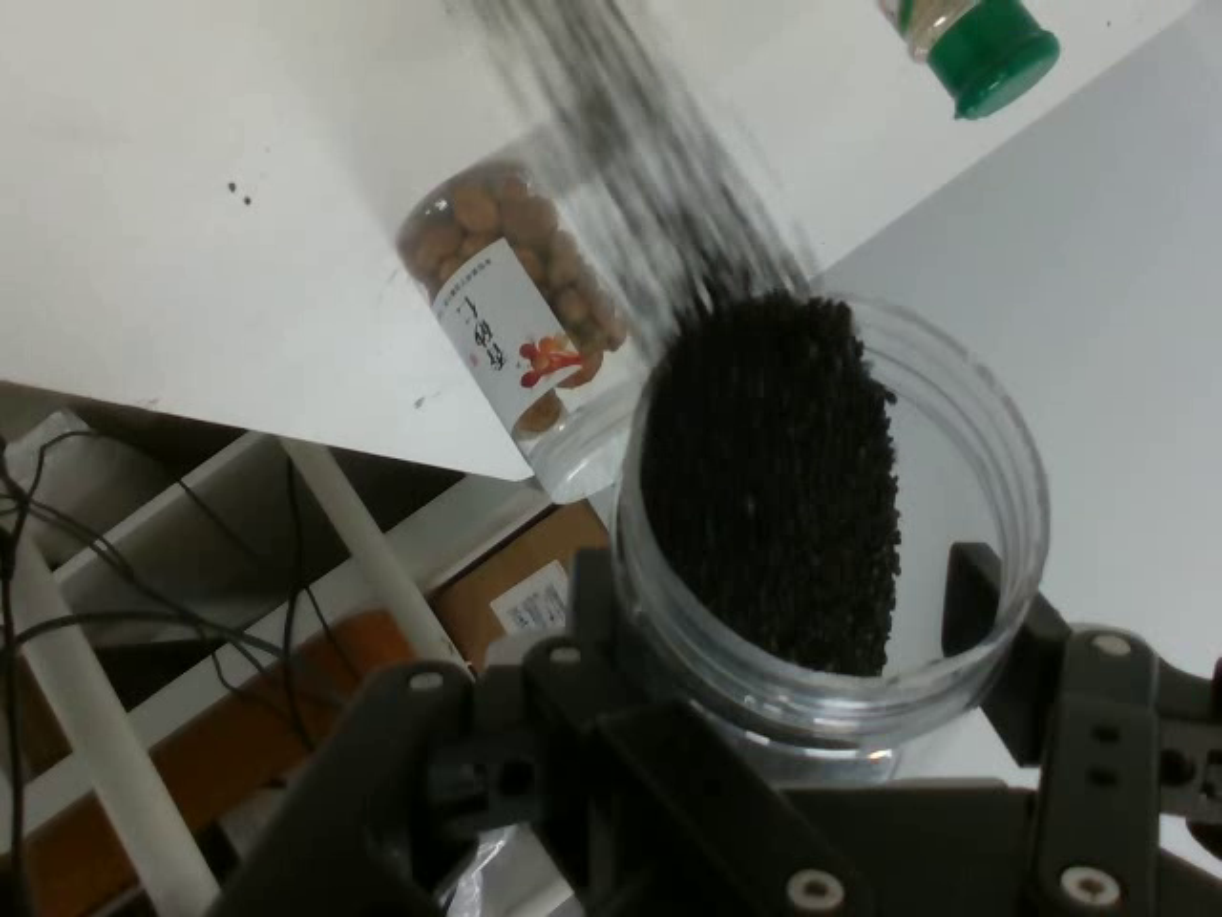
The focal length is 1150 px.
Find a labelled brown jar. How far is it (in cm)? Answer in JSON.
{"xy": [537, 329], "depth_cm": 41.4}
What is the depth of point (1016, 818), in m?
0.113
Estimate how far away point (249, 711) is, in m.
1.299
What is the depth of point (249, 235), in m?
0.385
